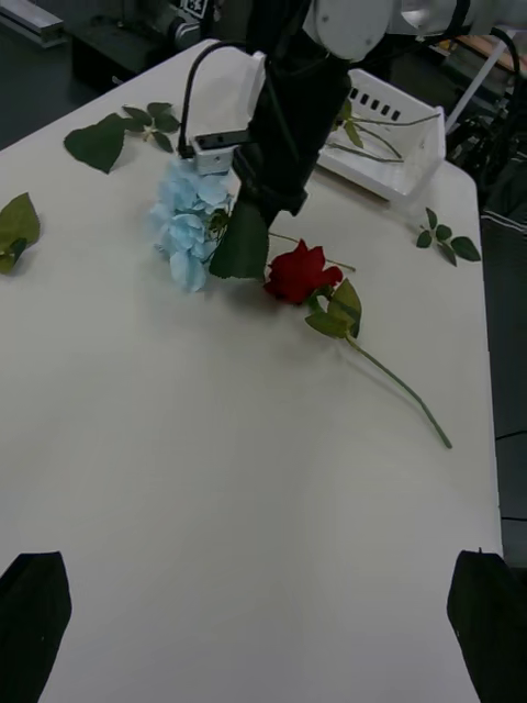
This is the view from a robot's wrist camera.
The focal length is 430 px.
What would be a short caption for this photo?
Robot arm over flowers on a white table
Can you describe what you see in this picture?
A white table holds a red rose on a green stem, a light blue flower, scattered green leaves and a white basket with stems in it, while another robot arm reaches in from the top.
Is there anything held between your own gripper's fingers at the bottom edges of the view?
No, your fingers are open with nothing between them.
What's the camera's distance to the red flower seen at column 299, row 271? No need to be exact.
Depth: 51 centimetres.
What's the range from the camera to the pale-blue flower seen at column 187, row 221? No need to be exact.
46 centimetres from the camera.
